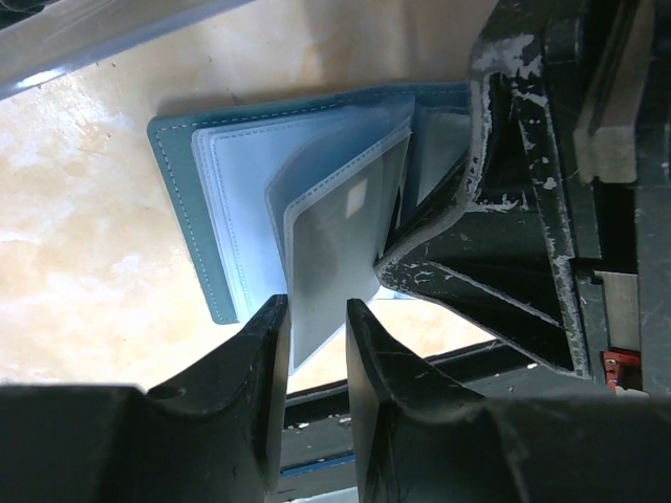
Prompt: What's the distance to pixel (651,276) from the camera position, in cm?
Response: Approximately 7.9cm

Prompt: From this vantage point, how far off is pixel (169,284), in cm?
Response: Approximately 18.9cm

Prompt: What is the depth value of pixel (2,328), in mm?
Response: Approximately 190mm

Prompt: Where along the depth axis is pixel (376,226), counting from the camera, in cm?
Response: Approximately 16.0cm

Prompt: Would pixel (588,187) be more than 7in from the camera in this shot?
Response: No

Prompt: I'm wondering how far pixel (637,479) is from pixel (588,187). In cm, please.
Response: Approximately 6.0cm

